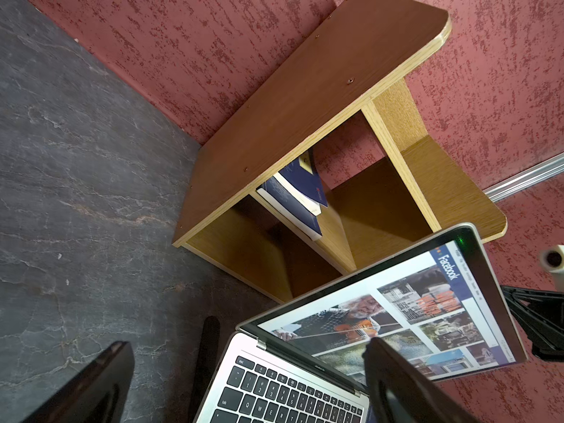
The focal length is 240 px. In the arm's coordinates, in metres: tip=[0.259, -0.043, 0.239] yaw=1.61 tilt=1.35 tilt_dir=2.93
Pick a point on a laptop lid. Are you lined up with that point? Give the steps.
Laptop lid: at (425, 299)
Where the gripper would land, going straight down: (52, 413)
Error right in the image ~ 0.189 m
Error up in the image ~ 0.069 m
Image right, in the arm's axes = (cos(yaw), sin(yaw)) = (cos(1.61), sin(1.61)) = (-0.039, 0.999)
Image up, in the arm's axes = (-sin(yaw), cos(yaw)) = (-0.999, -0.039)
Move = error right * image right + error up * image up = 0.189 * (-0.039, 0.999) + 0.069 * (-0.999, -0.039) = (-0.076, 0.186) m
Target = tip + move = (0.259, -0.043) + (-0.076, 0.186) = (0.183, 0.143) m
Distance to move = sqrt((-0.076)**2 + 0.186**2) = 0.201 m
Lined up (within 0.02 m)? 0.201 >= 0.02, so no
